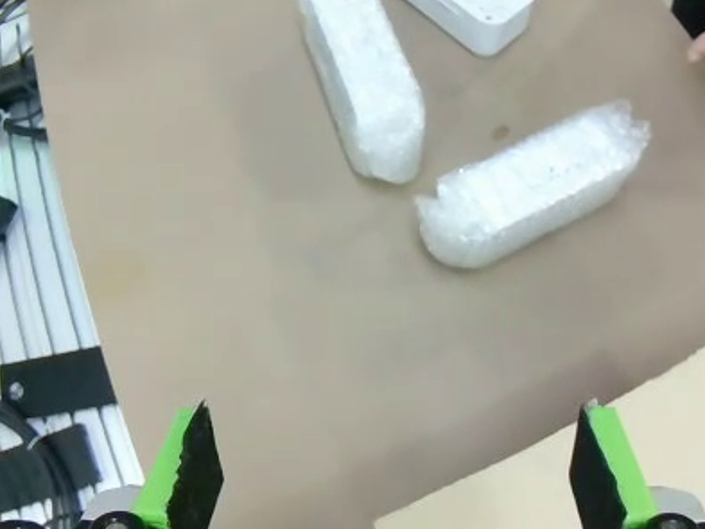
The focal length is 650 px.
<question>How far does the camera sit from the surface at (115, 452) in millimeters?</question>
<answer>574 millimetres</answer>
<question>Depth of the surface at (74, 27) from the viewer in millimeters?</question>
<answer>560 millimetres</answer>
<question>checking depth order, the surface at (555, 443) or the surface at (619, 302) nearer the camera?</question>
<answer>the surface at (555, 443)</answer>
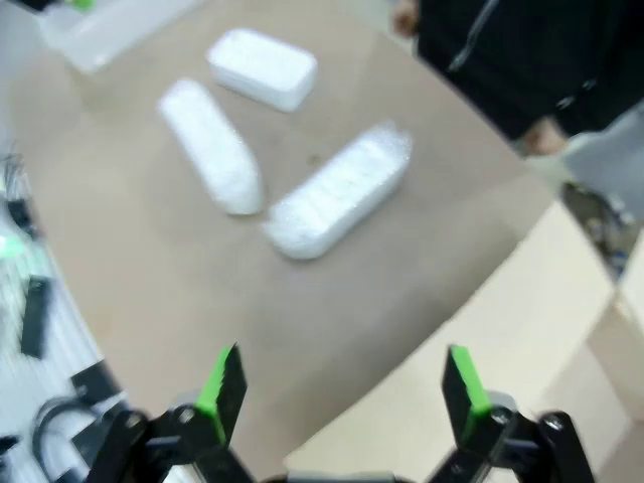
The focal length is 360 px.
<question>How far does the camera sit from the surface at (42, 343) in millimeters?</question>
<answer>492 millimetres</answer>
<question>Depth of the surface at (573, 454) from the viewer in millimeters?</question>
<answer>66 millimetres</answer>
